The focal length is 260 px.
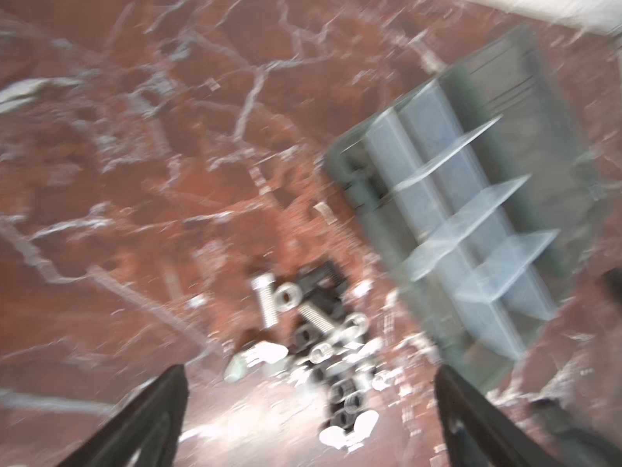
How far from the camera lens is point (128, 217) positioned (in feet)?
0.788

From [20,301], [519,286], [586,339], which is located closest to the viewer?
[20,301]

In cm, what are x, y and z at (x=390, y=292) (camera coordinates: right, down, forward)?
(9.4, 6.5, 30.9)

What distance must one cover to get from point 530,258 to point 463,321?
0.102m

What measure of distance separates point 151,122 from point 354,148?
0.692ft

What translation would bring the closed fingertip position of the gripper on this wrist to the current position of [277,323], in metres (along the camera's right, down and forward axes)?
(-0.034, 0.036, 0.175)

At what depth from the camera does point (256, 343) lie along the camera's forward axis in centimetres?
26.3

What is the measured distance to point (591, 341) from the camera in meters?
0.398

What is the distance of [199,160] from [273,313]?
0.160 m

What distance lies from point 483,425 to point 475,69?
1.433 feet

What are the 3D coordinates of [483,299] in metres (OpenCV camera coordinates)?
(0.188, 0.067, 0.284)

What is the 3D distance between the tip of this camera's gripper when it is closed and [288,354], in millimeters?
190

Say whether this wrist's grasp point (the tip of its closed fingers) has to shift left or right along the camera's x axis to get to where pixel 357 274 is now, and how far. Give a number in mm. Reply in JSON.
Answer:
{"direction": "right", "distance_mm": 53}

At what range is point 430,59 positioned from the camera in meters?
0.348

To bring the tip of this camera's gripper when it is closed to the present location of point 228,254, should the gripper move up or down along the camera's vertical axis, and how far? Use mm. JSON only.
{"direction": "up", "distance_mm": 31}

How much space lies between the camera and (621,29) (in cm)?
48.0

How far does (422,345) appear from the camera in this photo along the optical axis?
316 mm

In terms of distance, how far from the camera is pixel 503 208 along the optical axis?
350 millimetres

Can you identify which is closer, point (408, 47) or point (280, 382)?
point (280, 382)

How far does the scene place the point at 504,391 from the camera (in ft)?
1.131

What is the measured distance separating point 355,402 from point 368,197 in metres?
0.202

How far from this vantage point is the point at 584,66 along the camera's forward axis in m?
0.441

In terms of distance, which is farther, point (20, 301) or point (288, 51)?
point (288, 51)

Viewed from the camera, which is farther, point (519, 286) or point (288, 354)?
point (519, 286)

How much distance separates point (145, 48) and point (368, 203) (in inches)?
10.15

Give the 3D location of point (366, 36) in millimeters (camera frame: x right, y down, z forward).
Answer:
(68, -228, 323)

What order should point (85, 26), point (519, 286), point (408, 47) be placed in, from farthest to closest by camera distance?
1. point (408, 47)
2. point (519, 286)
3. point (85, 26)
